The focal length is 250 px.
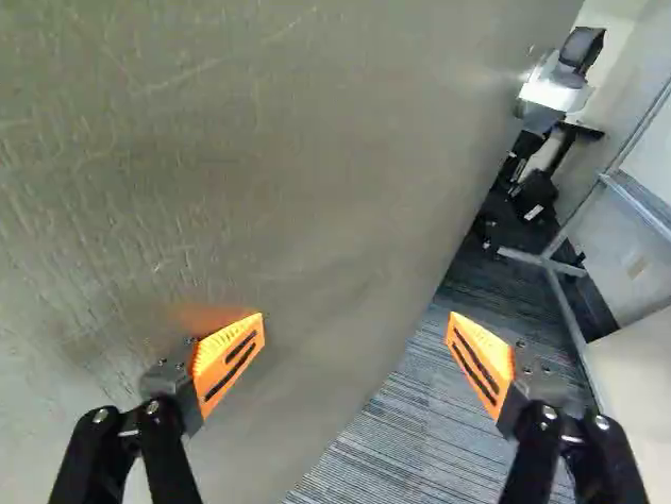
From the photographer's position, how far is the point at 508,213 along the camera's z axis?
2.246 m

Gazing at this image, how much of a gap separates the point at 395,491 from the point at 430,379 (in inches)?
15.92

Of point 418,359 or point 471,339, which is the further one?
point 418,359

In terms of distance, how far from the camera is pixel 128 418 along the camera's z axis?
0.340ft

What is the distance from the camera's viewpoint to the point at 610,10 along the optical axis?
1.737 metres

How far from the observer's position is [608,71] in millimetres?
1919

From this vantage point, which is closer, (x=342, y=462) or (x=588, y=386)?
(x=342, y=462)

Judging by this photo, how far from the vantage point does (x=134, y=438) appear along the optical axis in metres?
0.100

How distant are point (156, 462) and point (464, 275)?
1654 millimetres

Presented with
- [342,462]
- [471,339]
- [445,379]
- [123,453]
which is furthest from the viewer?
[445,379]

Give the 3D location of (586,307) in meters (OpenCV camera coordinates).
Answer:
(1.473, 0.327, 1.392)

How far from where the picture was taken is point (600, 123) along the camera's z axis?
1.863m

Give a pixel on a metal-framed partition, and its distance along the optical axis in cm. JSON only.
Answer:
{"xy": [566, 305], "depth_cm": 125.6}

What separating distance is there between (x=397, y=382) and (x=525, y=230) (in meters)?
1.839

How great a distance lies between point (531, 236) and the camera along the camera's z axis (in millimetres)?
1966

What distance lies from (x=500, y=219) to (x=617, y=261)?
0.872 meters

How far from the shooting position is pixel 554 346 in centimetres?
117.0

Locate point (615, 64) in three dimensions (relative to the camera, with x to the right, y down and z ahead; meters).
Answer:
(2.214, -1.492, 1.866)
